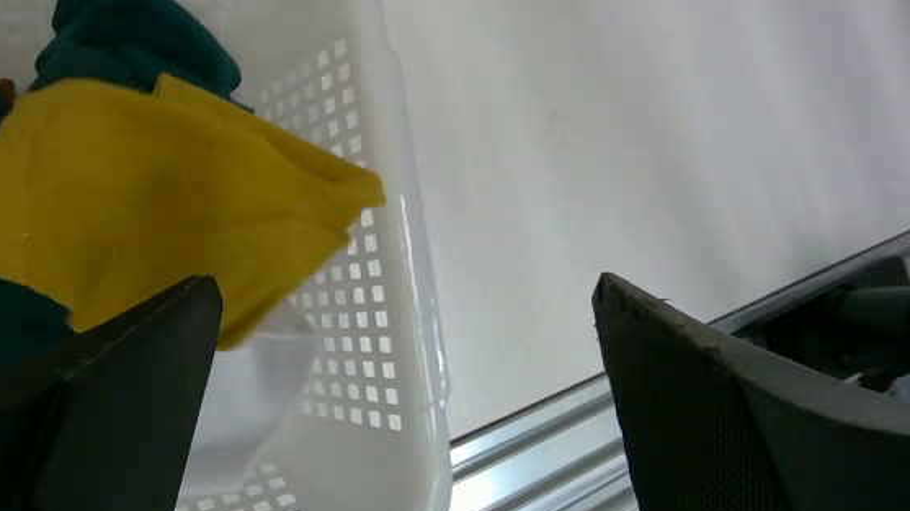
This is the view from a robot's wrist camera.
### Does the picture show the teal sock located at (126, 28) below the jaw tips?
No.

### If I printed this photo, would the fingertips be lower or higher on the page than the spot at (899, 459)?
Higher.

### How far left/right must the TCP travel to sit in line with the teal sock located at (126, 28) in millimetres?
Left by 109 millimetres.

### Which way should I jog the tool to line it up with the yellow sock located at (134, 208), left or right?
Left.

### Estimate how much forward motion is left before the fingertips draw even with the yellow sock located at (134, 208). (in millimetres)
25 millimetres.

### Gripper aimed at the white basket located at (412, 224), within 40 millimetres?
No.

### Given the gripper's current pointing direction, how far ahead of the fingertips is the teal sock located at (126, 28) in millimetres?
133 millimetres.

